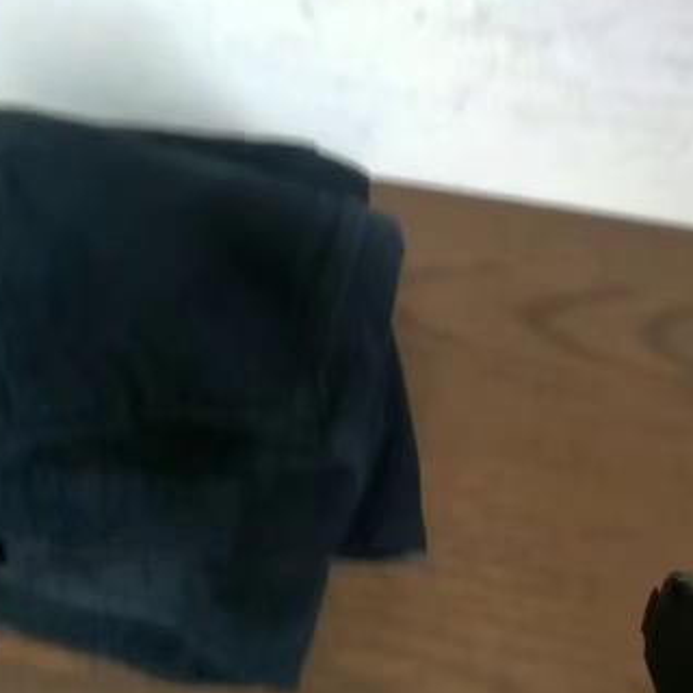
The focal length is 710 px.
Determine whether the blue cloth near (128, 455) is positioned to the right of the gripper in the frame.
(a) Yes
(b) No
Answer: b
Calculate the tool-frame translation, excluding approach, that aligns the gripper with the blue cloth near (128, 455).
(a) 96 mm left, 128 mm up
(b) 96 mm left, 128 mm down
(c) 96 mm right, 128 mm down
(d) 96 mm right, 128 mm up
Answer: b
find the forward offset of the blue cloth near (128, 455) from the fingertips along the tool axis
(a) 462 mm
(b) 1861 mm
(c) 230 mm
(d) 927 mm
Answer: c
